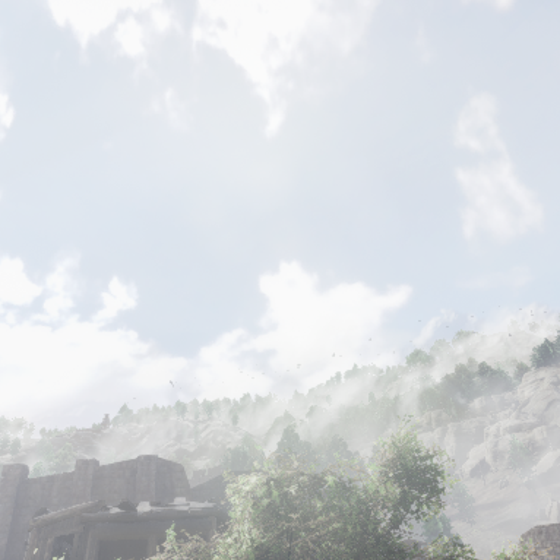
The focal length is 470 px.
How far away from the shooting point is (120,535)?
19.6m

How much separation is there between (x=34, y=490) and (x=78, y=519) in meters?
17.7

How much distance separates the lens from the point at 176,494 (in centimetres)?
3412

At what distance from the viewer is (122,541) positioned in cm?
2142

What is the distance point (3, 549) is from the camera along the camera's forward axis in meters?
32.3

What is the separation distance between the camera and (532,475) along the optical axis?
85619mm

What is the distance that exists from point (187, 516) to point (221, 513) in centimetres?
274

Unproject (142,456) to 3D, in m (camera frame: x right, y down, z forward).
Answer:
(-9.65, 11.77, 34.84)

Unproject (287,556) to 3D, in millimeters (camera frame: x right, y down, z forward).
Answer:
(71, 2785, 5366)

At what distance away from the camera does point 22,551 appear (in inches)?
1283

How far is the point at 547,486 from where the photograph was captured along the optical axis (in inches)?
3390

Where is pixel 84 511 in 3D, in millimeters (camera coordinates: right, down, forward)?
(-7706, 8699, 19836)

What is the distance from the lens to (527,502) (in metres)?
81.8

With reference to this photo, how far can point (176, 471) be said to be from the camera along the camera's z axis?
114ft
